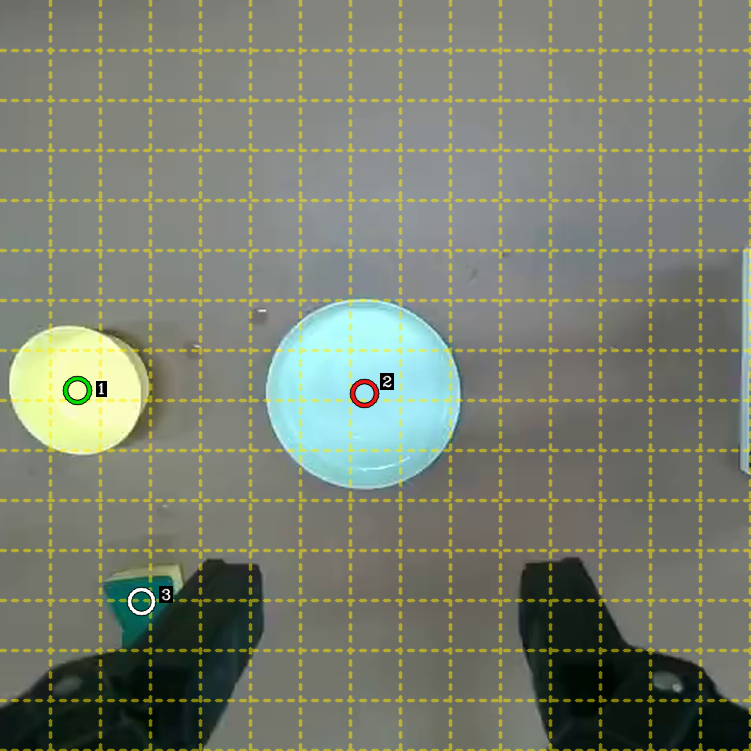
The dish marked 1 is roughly 12.2 cm across.
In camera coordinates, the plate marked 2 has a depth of 59.1 cm.
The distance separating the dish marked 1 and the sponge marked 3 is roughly 21.9 cm.
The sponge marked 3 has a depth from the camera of 60.1 cm.
